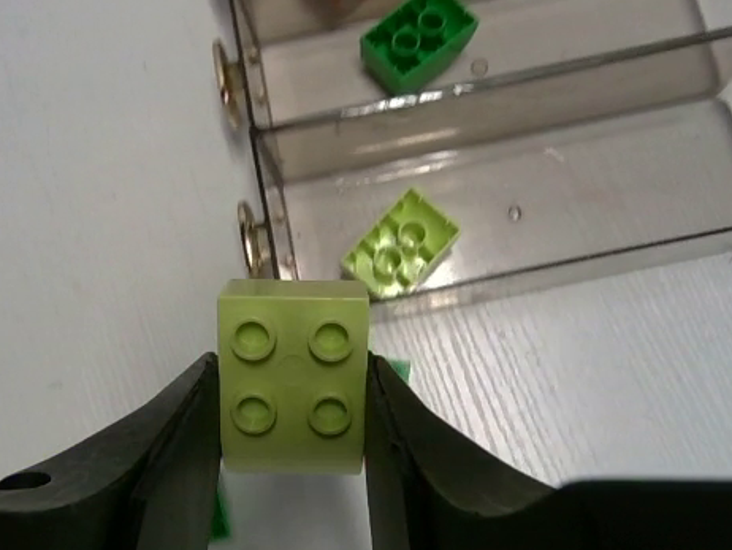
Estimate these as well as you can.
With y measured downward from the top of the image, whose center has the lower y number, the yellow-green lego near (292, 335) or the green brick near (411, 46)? the green brick
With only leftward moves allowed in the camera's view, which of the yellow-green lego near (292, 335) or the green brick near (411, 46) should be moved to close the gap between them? the green brick
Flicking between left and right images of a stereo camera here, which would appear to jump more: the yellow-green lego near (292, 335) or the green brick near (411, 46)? the yellow-green lego
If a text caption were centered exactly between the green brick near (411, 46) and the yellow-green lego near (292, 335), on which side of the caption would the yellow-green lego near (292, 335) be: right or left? left
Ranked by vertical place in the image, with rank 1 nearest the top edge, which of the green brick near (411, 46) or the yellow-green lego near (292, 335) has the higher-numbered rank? the yellow-green lego
